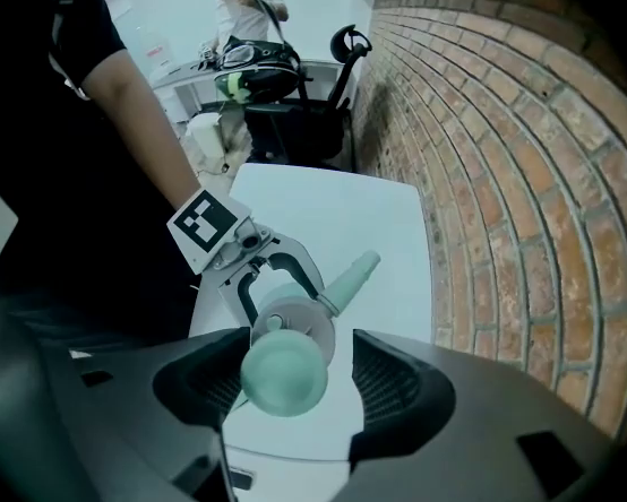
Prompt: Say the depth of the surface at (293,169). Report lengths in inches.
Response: It's 19.8 in away.

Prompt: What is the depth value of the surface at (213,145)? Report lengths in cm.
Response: Its depth is about 131.7 cm.

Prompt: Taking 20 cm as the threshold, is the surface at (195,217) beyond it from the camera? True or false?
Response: False

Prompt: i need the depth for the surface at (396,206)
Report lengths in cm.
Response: The camera is 48.8 cm from the surface at (396,206).

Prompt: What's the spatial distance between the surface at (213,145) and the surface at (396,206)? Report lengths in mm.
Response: It comes to 1702 mm.

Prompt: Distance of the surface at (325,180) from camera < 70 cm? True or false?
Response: True

